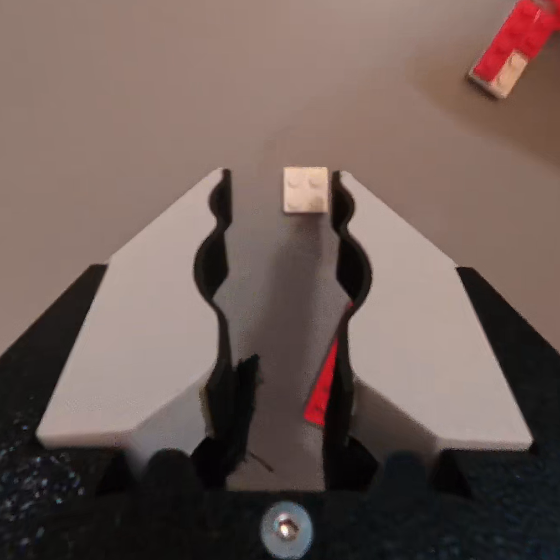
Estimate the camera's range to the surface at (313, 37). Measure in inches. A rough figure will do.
Roughly 6 inches.
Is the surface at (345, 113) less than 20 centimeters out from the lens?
Yes.
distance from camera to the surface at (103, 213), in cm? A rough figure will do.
Roughly 16 centimeters.
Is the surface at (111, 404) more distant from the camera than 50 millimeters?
Yes.
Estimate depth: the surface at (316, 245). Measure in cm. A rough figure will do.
Roughly 17 centimeters.
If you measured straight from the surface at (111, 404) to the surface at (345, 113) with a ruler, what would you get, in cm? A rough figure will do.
Roughly 13 centimeters.
